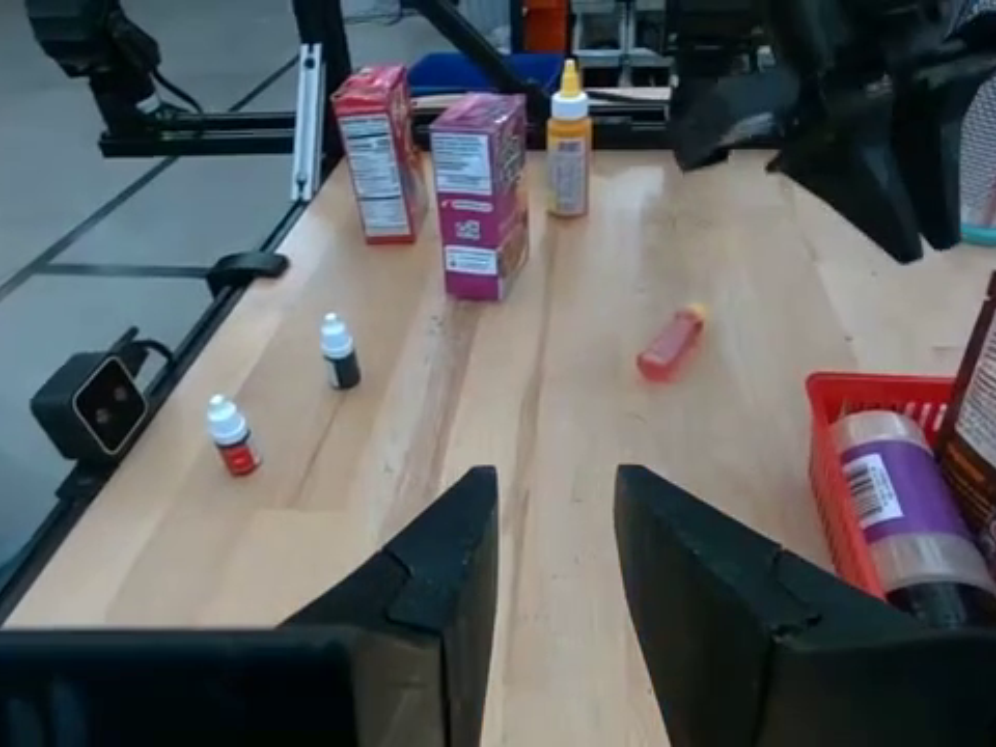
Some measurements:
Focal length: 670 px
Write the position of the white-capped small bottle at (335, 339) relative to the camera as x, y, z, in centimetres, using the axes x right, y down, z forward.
[-9.0, -2.2, 39.6]
